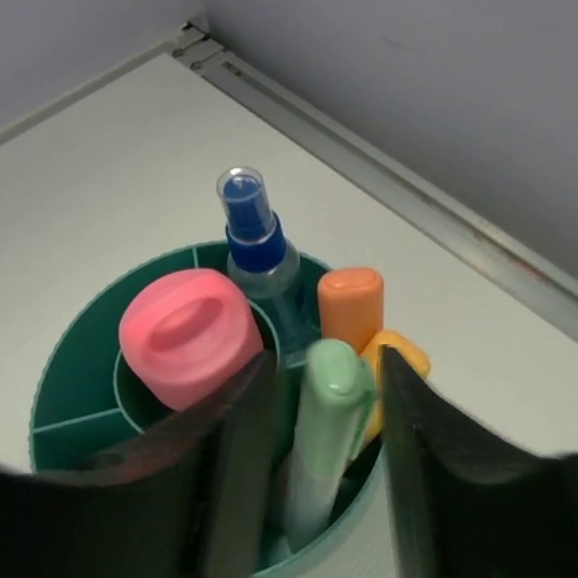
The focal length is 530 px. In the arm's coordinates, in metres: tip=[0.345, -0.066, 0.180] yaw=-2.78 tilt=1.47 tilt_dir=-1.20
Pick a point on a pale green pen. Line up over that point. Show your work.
Pale green pen: pixel (327, 438)
Where the gripper would land: (332, 385)
Gap right in the picture ≈ -0.003 m
Gap up in the picture ≈ -0.011 m
Picture right, in the arm's axes = (cos(yaw), sin(yaw)) = (cos(-2.78), sin(-2.78)) = (-0.935, -0.354)
Picture up, in the arm's axes = (-sin(yaw), cos(yaw)) = (0.354, -0.935)
Move = gap right × picture right + gap up × picture up = -0.003 × (-0.935, -0.354) + (-0.011) × (0.354, -0.935) = (-0.001, 0.011) m
New position = tip + move = (0.345, -0.066) + (-0.001, 0.011) = (0.344, -0.055) m
Length of the move = √((-0.001)² + 0.011²) = 0.011 m
Lined up before the move (within 0.02 m)? 0.011 < 0.02, so yes
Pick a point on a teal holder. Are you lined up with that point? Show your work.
Teal holder: pixel (62, 386)
Where the gripper would land: (332, 385)
Gap right in the picture ≈ -0.124 m
Gap up in the picture ≈ 0.030 m
Picture right, in the arm's axes = (cos(yaw), sin(yaw)) = (cos(-2.78), sin(-2.78)) = (-0.935, -0.354)
Picture up, in the arm's axes = (-sin(yaw), cos(yaw)) = (0.354, -0.935)
Move = gap right × picture right + gap up × picture up = -0.124 × (-0.935, -0.354) + 0.030 × (0.354, -0.935) = (0.127, 0.016) m
New position = tip + move = (0.345, -0.066) + (0.127, 0.016) = (0.472, -0.050) m
Length of the move = √(0.127² + 0.016²) = 0.128 m
Lined up (within 0.02 m)? 0.128 ≥ 0.02, so no
